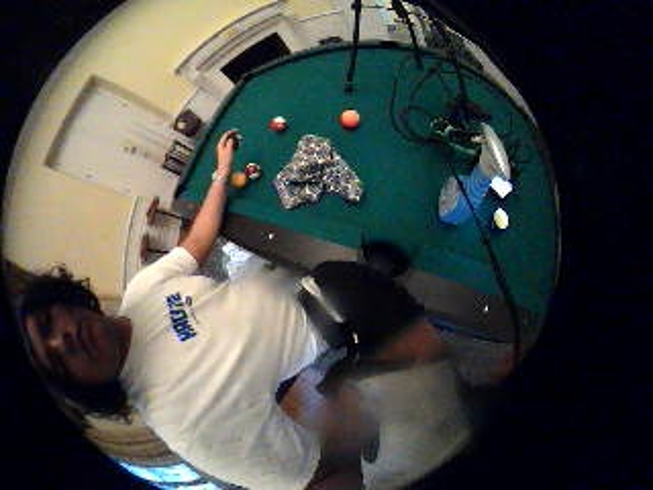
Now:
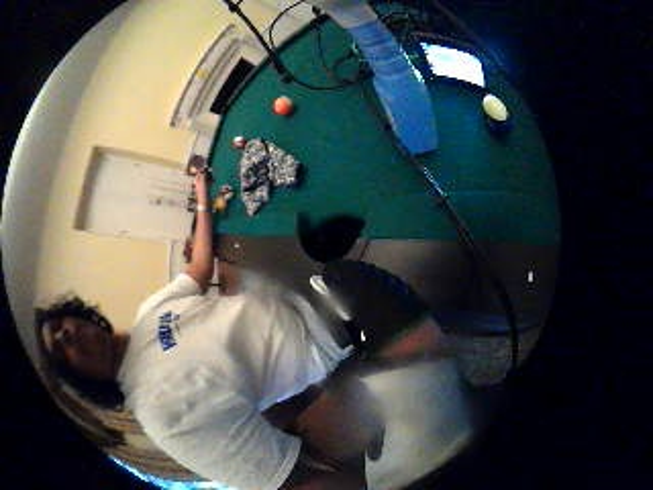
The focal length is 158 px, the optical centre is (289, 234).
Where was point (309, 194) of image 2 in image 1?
[364, 215]
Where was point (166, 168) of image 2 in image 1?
[152, 115]
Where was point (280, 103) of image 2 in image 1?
[349, 115]
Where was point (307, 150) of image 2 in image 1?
[366, 173]
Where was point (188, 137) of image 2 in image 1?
[188, 90]
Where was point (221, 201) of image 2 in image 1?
[242, 178]
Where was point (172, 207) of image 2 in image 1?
[146, 159]
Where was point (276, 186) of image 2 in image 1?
[328, 192]
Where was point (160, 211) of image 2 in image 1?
[132, 160]
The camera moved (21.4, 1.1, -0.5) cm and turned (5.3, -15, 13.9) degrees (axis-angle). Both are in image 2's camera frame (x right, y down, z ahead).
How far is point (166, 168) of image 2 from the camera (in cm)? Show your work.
In image 1: (152, 115)
Lens distortion: too large to triangulate
Depth ≈ 242.7 cm
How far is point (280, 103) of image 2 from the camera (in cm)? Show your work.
In image 1: (349, 115)
Lens distortion: too large to triangulate
Depth ≈ 36.3 cm
